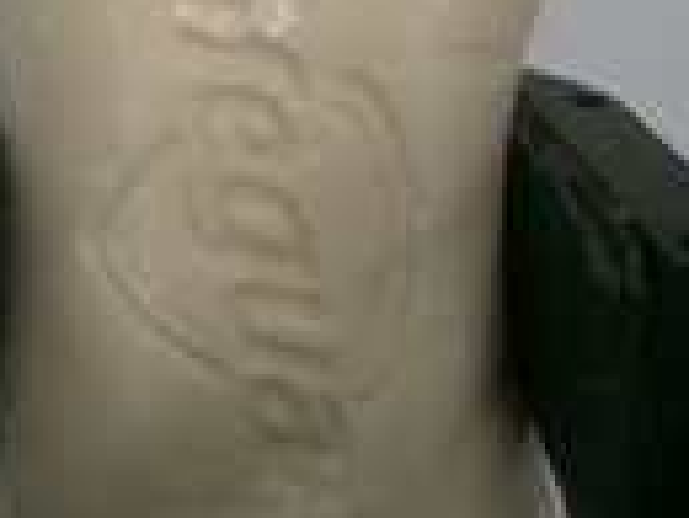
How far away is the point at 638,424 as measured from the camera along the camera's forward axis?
0.077m

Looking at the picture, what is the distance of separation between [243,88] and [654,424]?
3.3cm

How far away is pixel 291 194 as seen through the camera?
0.242 ft

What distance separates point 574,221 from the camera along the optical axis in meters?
0.082

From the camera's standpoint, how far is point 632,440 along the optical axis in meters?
0.077

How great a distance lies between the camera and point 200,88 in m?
0.072

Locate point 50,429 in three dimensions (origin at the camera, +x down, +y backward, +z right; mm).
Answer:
(11, -76, -20)

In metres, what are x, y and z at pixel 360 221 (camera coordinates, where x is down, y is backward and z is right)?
(-0.002, -0.076, 0.001)

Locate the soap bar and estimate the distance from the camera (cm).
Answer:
(253,242), 7.4 cm

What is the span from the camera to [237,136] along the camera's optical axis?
73 mm

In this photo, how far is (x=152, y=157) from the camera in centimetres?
7.3

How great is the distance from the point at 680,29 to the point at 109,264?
0.125 metres

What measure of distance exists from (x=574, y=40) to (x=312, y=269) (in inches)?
4.23

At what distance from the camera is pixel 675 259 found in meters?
0.073
